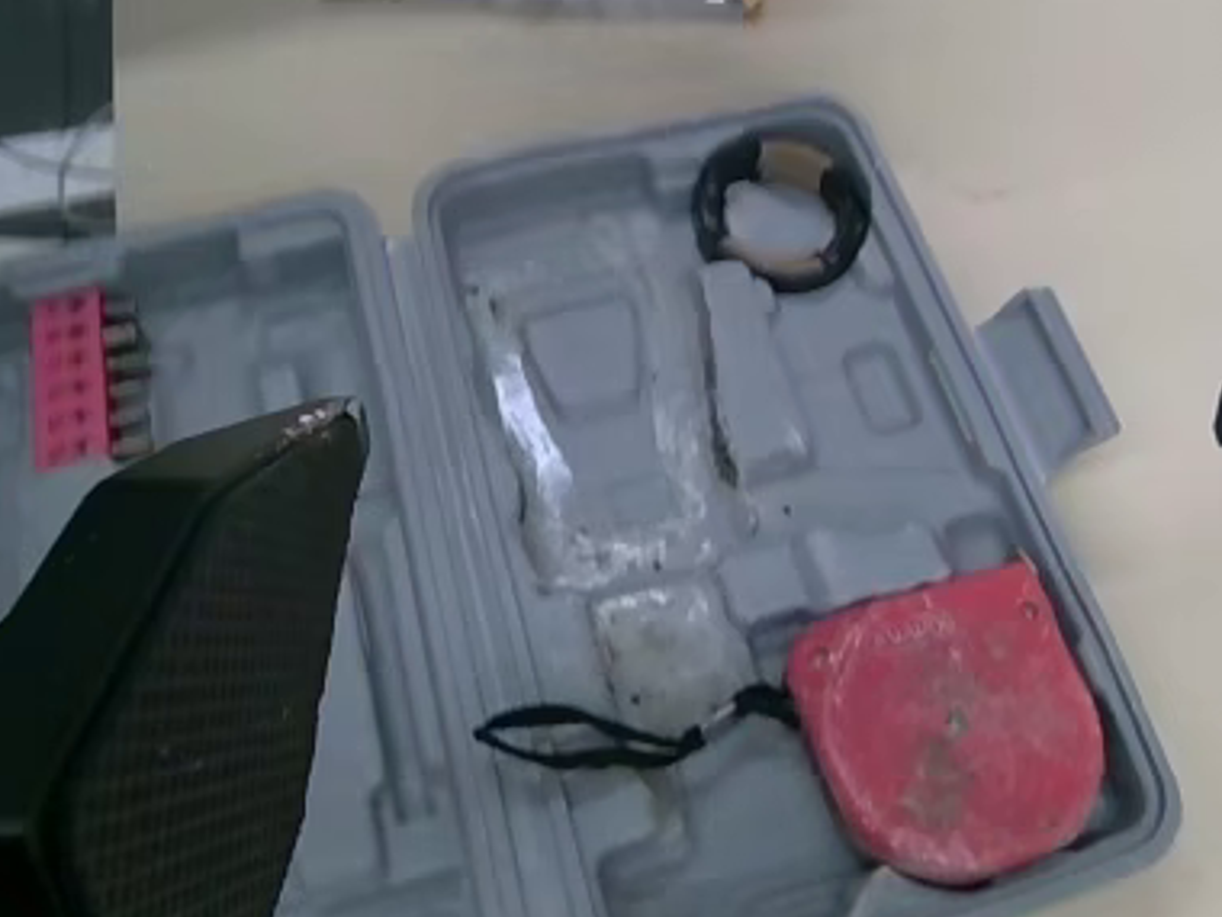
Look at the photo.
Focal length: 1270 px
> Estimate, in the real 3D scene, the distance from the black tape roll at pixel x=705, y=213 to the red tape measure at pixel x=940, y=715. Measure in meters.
Close to 0.135 meters.
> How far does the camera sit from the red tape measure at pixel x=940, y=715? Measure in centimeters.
Depth: 26.0 centimeters.
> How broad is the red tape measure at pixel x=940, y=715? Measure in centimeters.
6.0 centimeters
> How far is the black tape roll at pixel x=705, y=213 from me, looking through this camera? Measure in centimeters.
About 32.5 centimeters.
